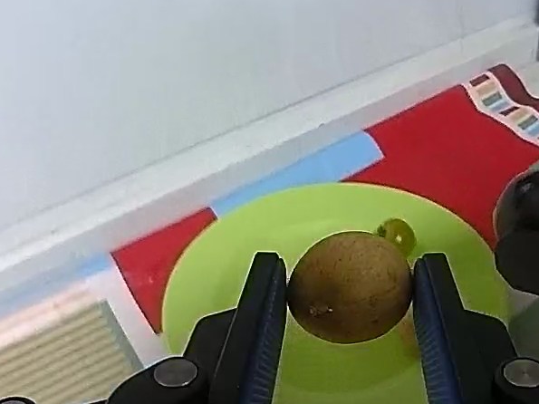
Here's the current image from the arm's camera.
1. how wide the brownish-yellow fruit at pixel (x=347, y=291) is?
roughly 26 mm
2. Who's closer to the camera, the brownish-yellow fruit at pixel (x=347, y=291) or the green plate?
the brownish-yellow fruit
